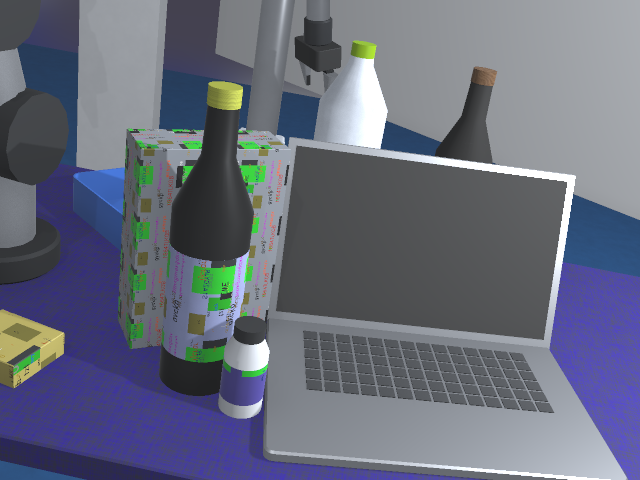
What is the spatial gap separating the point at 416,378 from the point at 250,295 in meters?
0.20

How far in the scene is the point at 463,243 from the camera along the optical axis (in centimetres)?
86.9

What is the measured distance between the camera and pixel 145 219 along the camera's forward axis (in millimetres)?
716

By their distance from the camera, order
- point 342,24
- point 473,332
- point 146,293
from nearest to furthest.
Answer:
point 146,293, point 473,332, point 342,24

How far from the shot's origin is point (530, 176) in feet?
2.86

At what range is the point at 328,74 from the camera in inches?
56.54

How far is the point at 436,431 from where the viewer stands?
27.89 inches

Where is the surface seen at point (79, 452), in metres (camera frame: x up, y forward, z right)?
(-0.182, 0.627, -0.207)

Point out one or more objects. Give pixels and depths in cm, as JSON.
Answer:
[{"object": "laptop", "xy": [422, 320], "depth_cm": 87.2}]

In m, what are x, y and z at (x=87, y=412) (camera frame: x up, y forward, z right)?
(-0.159, 0.674, -0.215)

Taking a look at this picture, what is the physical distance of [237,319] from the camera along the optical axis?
0.69m

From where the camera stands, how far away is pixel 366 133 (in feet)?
2.98

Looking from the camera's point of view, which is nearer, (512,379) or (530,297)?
(512,379)

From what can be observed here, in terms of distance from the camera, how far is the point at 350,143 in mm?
909

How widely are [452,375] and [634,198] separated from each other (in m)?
3.46

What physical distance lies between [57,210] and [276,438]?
569 millimetres

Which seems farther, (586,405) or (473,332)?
(473,332)

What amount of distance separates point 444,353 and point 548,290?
0.16 metres
